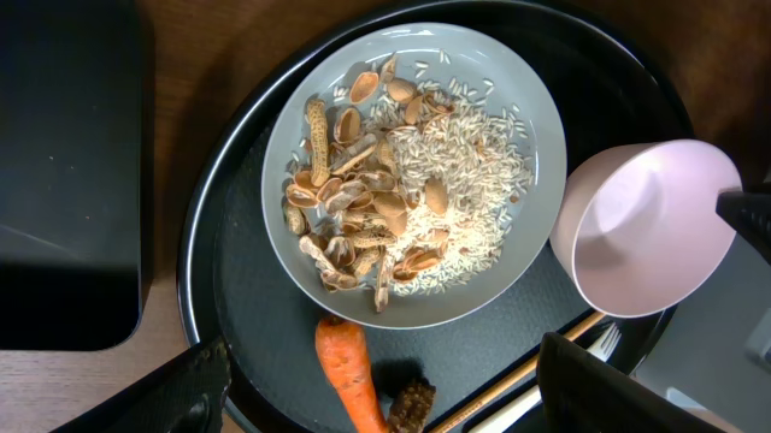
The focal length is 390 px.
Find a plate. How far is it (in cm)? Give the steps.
Position in the image: (464, 55)
Endpoints: (413, 24), (413, 327)
Apparent span = 327 − 24 = 303 px
Physical span ≈ 18.5 cm
Distance from the camera = focal length × physical span / apparent span = 390 × 18.5 / 303 = 23.8 cm
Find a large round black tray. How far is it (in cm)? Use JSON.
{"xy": [242, 301], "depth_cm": 25.2}
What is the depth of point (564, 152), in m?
0.240
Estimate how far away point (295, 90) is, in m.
0.201
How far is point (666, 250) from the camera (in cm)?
27.8
